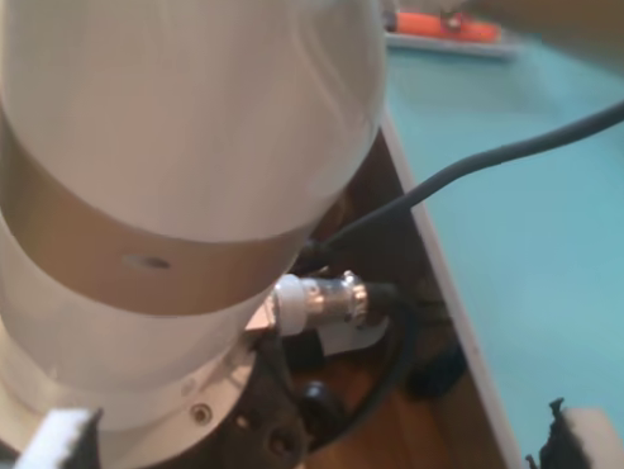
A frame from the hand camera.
Q1. Need depth of the surface at (277, 364) from the camera. In inches, please. Just the number.
A1. 13.1

Q2. Need depth of the surface at (75, 418) from the camera. In inches, please. Just the number.
A2. 4.9

Q3. Need depth of the surface at (312, 302) from the camera. In inches, please. Just the number.
A3. 12.4

Q4. Need depth of the surface at (615, 176) from the camera. In inches, please. Just the number.
A4. 20.4

Q5. Need depth of the surface at (518, 307) from the camera. In inches, please. Just the number.
A5. 16.9

Q6. Need depth of the surface at (460, 32) from the camera. In inches, please. Just the number.
A6. 18.7

